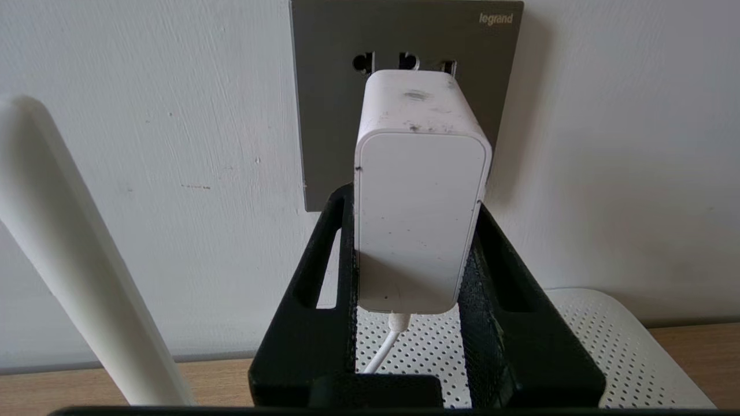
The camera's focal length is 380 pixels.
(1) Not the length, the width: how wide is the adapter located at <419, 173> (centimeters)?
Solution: Around 3 centimeters, I'd say.
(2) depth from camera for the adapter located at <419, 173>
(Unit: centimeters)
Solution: The adapter located at <419, 173> sits about 8 centimeters away.
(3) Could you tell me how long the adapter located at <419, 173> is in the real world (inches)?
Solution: My estimate is 3 inches.
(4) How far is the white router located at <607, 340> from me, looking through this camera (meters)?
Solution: The camera is 0.21 meters from the white router located at <607, 340>.
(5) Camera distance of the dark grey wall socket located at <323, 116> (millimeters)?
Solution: The depth is 156 millimeters.
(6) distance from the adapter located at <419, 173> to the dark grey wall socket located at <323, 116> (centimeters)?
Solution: They're about 8 centimeters apart.
